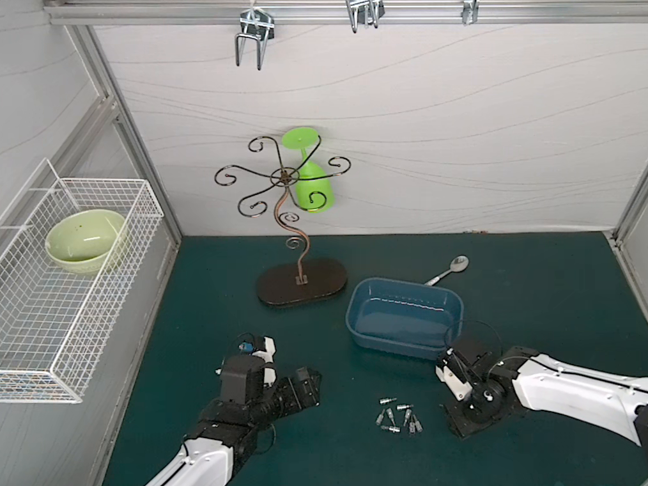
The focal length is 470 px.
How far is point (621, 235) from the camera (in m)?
1.260
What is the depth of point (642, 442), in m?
0.473
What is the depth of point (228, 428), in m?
0.651
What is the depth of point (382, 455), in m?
0.877
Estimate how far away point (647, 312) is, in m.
1.138
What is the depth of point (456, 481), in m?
0.845
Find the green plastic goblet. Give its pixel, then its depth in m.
(313, 192), 0.846 m
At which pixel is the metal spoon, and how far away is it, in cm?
(459, 263), 116.1 cm
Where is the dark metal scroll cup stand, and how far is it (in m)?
(284, 288), 1.093 m
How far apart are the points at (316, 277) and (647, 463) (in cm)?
80.5
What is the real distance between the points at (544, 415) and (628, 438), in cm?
12.2
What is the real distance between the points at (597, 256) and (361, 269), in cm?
60.6
